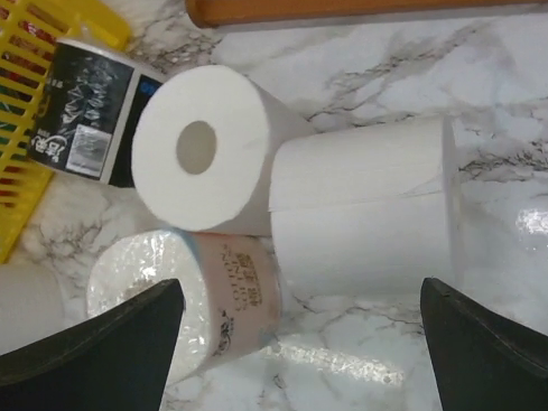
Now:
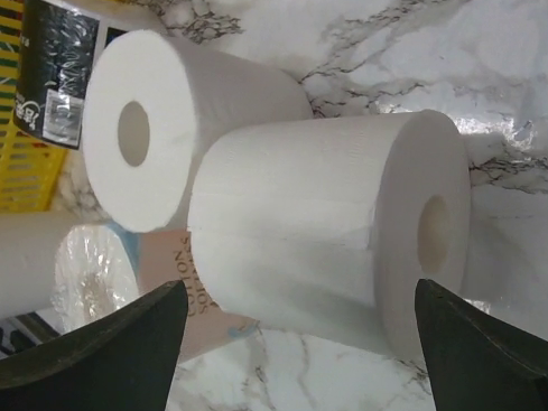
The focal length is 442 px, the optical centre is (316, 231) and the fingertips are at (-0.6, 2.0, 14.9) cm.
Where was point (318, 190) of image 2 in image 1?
[393, 161]
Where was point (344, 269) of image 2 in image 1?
[421, 210]
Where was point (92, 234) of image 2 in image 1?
[144, 241]
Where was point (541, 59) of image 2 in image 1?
[496, 94]
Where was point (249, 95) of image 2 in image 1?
[286, 121]
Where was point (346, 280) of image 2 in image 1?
[425, 218]
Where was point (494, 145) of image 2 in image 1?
[472, 152]
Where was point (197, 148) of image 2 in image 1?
[269, 150]
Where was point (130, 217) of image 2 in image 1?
[190, 218]
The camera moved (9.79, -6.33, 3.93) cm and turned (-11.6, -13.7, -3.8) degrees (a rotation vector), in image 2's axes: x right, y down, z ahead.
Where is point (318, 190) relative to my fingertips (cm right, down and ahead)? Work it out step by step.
Match in image 1: (393, 161)
Lens distortion: small
With the camera's turn undone = (393, 161) rotated by (11.6, 13.7, 3.8) degrees = (526, 65)
Shift in x = 526 - 318 = 208 px
Pixels from centre = 526 - 316 = 210 px
Depth = (focal length · move right - pixels from centre · move ahead) / shift = (442 · 9.79 - 210 · 3.93) / 208 = (4327.18 - 825.3) / 208 = 3501.88 / 208 = 16.8 cm
Right of the camera = (x - centre x) · depth / focal length = (318 - 316) · 16.8 / 442 = 0.1 cm
Down from the camera = (y - centre y) · depth / focal length = (190 - 231) · 16.8 / 442 = -1.6 cm
Offset = (right, down, depth) - fingertips = (0.1, -1.6, 16.8) - (-0.6, 2.0, 14.9) = (0.7, -3.6, 1.9) cm
Is that point where the fingertips would close? no
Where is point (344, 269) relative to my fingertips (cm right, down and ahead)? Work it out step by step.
Match in image 1: (421, 210)
Lens distortion: small
With the camera's turn undone = (421, 210) rotated by (11.6, 13.7, 3.8) degrees = (552, 123)
Shift in x = 552 - 344 = 208 px
Pixels from centre = 552 - 316 = 236 px
Depth = (focal length · move right - pixels from centre · move ahead) / shift = (442 · 9.79 - 236 · 3.93) / 208 = (4327.18 - 927.48) / 208 = 3399.7 / 208 = 16.3 cm
Right of the camera = (x - centre x) · depth / focal length = (344 - 316) · 16.3 / 442 = 1.0 cm
Down from the camera = (y - centre y) · depth / focal length = (269 - 231) · 16.3 / 442 = 1.4 cm
Offset = (right, down, depth) - fingertips = (1.0, 1.4, 16.3) - (-0.6, 2.0, 14.9) = (1.6, -0.6, 1.4) cm
Is that point where the fingertips would close? maybe
